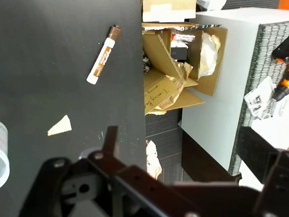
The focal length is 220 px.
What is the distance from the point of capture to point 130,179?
89 mm

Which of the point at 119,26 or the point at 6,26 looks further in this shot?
the point at 119,26

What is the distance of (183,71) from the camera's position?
0.989 metres

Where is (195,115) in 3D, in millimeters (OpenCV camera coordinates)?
(316, 44, 1381)

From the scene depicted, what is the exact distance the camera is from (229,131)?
1117 mm

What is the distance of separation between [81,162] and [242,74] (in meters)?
0.972

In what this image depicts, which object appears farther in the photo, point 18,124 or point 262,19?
point 262,19

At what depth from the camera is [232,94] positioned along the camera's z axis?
3.405 feet

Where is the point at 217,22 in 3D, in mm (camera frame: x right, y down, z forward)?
(338, -400, 1041)

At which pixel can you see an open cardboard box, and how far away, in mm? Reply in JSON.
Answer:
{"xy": [161, 87], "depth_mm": 884}

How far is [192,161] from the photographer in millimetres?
1626

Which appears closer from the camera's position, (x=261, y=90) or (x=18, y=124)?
(x=18, y=124)

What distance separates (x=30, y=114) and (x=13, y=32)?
6.04 inches

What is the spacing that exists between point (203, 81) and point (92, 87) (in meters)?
0.837

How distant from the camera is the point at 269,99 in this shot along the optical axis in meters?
0.994

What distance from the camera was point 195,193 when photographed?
9.2cm

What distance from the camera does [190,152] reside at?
1615 mm

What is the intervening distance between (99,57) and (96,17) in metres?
0.070
